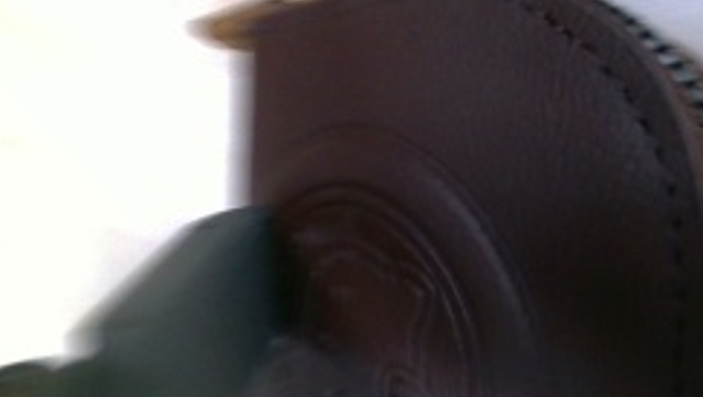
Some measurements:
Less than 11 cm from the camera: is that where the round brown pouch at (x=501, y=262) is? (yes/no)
yes
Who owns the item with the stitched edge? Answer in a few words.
Can't tell from the photo.
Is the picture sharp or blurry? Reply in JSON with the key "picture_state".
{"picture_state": "blurry"}
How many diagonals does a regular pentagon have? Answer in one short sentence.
A regular pentagon has five diagonals.
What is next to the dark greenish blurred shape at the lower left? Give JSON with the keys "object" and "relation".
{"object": "dark brown item with an embossed circular design", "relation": "next to, on its right"}
